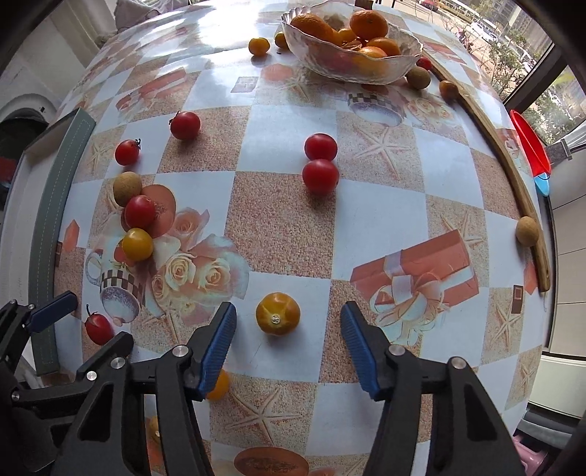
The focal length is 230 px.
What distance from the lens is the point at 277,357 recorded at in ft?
0.39

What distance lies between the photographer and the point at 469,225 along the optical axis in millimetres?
129

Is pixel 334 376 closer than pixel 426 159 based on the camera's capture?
Yes

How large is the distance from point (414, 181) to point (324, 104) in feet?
0.30

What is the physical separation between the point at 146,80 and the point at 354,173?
0.26 m

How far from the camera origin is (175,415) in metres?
0.04

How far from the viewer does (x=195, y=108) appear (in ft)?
0.50

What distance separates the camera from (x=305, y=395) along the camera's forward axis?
0.12 meters

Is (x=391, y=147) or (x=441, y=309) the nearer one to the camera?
(x=441, y=309)

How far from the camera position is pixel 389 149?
0.14 m

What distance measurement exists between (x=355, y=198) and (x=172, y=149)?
140 mm

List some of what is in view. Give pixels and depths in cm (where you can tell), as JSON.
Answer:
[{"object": "longan", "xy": [527, 230]}, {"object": "wooden strip", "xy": [512, 175]}, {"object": "yellow-orange tomato", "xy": [278, 313], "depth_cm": 10.5}]

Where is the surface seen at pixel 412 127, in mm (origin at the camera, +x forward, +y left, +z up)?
(144, -103, 101)

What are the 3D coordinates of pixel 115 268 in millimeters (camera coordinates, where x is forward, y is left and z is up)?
(131, 128, -13)

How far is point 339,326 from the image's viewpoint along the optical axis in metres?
0.12

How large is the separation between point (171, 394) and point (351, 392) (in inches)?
4.21

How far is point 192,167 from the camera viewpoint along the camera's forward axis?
14.2 cm
